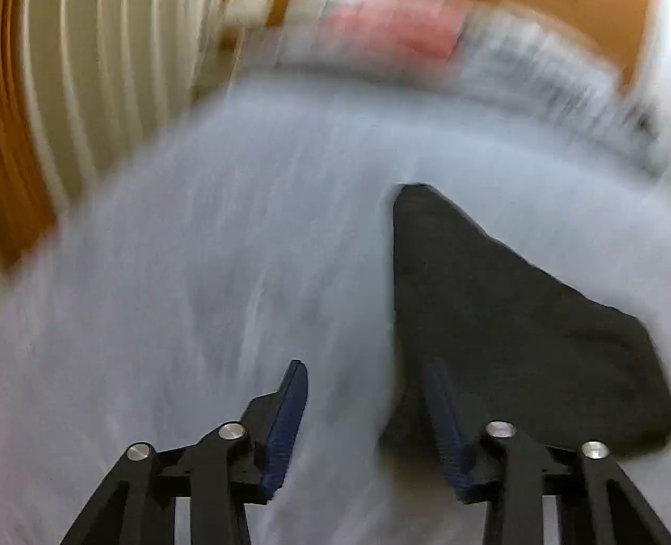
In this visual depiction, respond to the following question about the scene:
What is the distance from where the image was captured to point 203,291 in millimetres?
281

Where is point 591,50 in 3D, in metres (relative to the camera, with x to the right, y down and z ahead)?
(1.291, -1.212, 0.998)

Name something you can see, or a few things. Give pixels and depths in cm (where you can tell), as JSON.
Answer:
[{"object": "dark pants", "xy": [516, 323]}, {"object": "pale bed", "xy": [183, 276], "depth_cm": 29.2}]

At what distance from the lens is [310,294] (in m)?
0.293

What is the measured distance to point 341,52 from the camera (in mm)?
843

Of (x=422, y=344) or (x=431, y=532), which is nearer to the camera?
(x=431, y=532)

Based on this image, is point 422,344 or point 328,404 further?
point 422,344

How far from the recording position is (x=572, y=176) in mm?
721

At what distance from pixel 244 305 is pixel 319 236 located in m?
0.123

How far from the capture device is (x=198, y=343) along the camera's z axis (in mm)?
241

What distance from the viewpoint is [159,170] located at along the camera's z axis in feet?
1.478

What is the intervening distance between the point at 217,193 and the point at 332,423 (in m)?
0.326

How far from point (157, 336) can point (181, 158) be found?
36.1 centimetres

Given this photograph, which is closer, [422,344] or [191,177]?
[422,344]

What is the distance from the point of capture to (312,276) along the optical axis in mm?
310

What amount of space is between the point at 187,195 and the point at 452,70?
3.722 ft

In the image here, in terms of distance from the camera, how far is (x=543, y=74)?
1001 mm

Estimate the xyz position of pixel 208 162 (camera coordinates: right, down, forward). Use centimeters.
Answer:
(-20.5, -17.4, 47.1)
